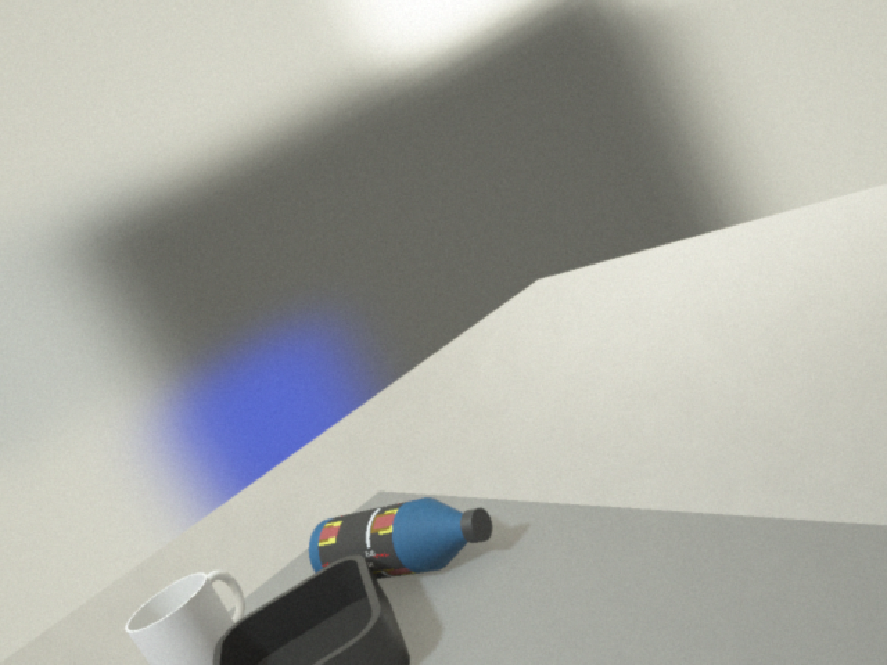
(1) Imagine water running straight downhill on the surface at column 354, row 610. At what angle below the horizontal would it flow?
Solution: Approximately 2°.
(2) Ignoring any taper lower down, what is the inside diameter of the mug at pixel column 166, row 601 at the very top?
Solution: Approximately 8.2 centimetres.
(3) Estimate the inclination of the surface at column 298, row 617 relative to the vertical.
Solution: Approximately 0°.
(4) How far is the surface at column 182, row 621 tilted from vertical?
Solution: Approximately 1°.
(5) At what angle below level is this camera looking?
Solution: Approximately 10°.
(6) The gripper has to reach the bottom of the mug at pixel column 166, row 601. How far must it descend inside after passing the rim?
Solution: Approximately 8.1 centimetres.
